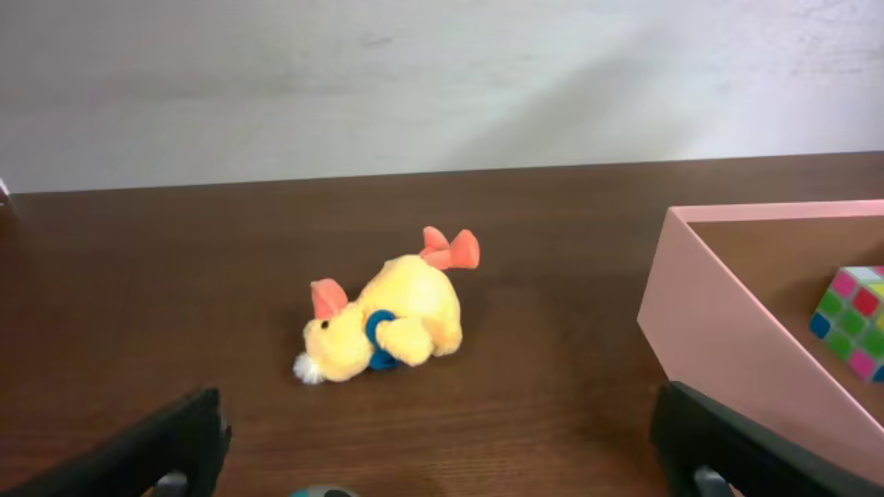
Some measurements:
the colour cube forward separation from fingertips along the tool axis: 18.8 centimetres
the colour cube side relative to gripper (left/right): right
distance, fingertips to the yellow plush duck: 20.5 centimetres
